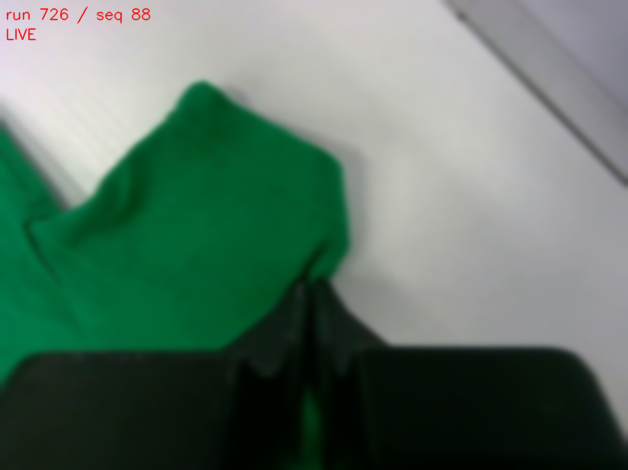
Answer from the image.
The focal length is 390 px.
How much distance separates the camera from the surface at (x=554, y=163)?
Maybe 0.157 m.
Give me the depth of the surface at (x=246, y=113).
The depth is 0.151 m.
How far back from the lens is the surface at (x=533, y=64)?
0.162 m or so.
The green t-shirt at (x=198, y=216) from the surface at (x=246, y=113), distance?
Best guess: 0.044 m.
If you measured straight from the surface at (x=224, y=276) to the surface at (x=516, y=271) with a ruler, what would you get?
About 0.117 m, straight-line.
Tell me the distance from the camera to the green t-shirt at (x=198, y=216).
Estimated at 0.149 m.
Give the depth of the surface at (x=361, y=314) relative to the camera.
About 0.154 m.
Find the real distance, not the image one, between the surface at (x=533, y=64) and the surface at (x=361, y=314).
Approximately 0.128 m.
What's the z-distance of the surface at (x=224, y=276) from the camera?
Estimated at 0.149 m.
